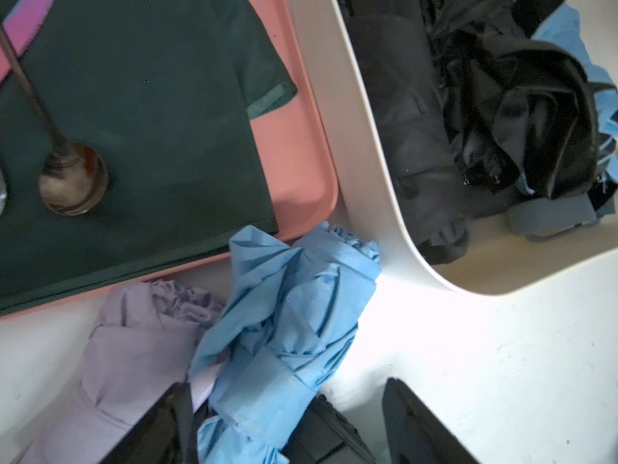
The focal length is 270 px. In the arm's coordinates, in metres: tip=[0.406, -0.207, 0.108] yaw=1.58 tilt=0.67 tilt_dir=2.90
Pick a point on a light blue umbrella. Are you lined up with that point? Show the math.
Light blue umbrella: at (296, 303)
Going straight down, the gripper lands at: (275, 365)
Gap right in the picture ~ 0.010 m
Gap up in the picture ~ 0.026 m
Picture right, in the arm's axes = (cos(yaw), sin(yaw)) = (cos(1.58), sin(1.58)) = (-0.009, 1.000)
Picture up, in the arm's axes = (-sin(yaw), cos(yaw)) = (-1.000, -0.009)
Move = gap right * picture right + gap up * picture up = 0.010 * (-0.009, 1.000) + 0.026 * (-1.000, -0.009) = (-0.026, 0.010) m
Goal = tip + move = (0.406, -0.207) + (-0.026, 0.010) = (0.380, -0.197) m
Length of the move = sqrt((-0.026)**2 + 0.010**2) = 0.028 m
Lined up (within 0.02 m)? 0.028 >= 0.02, so no
